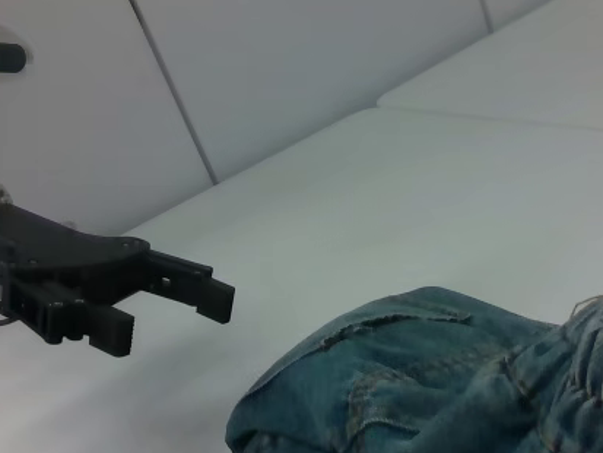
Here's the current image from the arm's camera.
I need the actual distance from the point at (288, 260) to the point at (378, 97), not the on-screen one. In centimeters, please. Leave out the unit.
36.8

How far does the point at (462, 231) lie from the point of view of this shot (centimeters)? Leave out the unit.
60.9

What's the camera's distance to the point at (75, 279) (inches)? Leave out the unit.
17.5

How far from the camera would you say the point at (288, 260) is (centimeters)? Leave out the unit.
68.0

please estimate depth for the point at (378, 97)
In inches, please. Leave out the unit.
39.0

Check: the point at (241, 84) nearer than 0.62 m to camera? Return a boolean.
False

